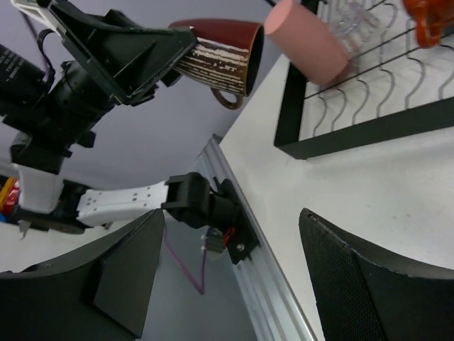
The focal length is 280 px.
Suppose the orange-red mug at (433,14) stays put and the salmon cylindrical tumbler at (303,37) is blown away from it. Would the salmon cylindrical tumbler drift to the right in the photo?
No
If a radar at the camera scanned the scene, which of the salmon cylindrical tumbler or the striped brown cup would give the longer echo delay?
The salmon cylindrical tumbler
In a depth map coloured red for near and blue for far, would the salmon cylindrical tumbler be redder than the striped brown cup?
No
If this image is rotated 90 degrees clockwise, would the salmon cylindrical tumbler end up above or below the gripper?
Below
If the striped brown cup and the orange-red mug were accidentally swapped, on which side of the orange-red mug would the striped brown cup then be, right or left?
Right
